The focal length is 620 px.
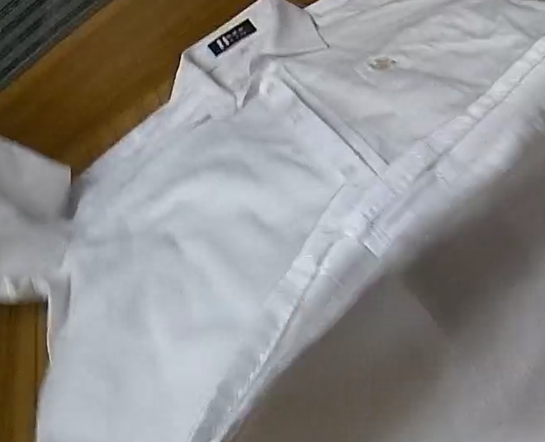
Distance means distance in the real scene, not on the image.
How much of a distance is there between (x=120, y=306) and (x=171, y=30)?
397 millimetres

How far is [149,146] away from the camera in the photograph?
1.938 feet

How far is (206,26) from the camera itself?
70.0 cm

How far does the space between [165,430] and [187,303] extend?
93 millimetres

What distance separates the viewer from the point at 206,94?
1.929 feet

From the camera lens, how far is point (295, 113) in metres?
0.48

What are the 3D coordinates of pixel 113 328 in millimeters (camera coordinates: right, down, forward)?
(-105, 70, 395)

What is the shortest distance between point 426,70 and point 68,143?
448 mm

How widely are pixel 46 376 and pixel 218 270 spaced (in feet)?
0.46

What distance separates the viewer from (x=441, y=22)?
481 mm

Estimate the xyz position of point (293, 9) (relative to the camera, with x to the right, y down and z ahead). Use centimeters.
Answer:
(2.8, -22.0, 61.7)

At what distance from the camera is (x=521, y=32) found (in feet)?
1.36

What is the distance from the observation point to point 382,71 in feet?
1.53

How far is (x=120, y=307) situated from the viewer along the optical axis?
40.9 centimetres

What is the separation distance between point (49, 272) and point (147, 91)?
307mm

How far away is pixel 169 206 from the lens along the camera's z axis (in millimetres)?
476

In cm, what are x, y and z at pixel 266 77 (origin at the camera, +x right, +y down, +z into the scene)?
(-0.2, -12.9, 54.8)

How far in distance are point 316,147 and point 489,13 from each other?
0.19m
